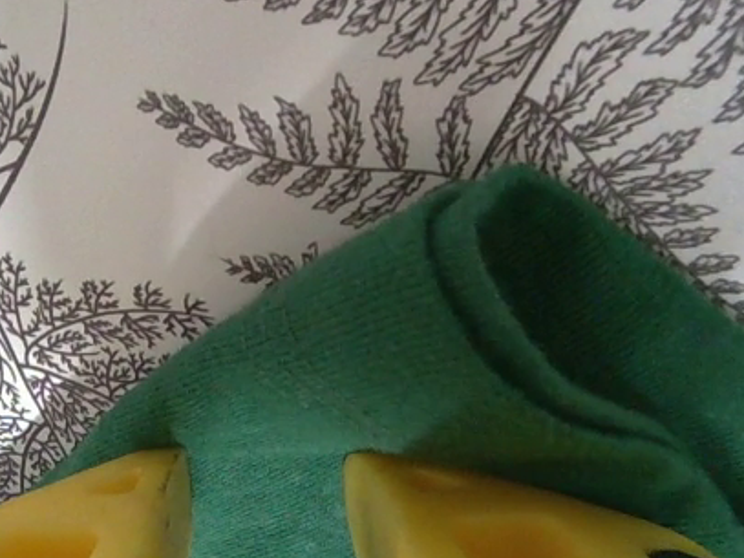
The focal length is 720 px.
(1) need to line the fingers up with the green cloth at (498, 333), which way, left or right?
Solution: right
